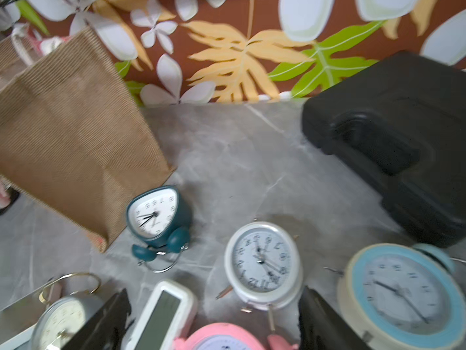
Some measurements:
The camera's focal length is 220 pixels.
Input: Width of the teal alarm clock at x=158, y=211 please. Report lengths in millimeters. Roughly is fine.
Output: To grasp the teal alarm clock at x=158, y=211, the gripper must open about 89 mm.
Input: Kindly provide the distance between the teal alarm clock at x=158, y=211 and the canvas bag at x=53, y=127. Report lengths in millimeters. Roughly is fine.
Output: The direct distance between the teal alarm clock at x=158, y=211 and the canvas bag at x=53, y=127 works out to 164 mm.
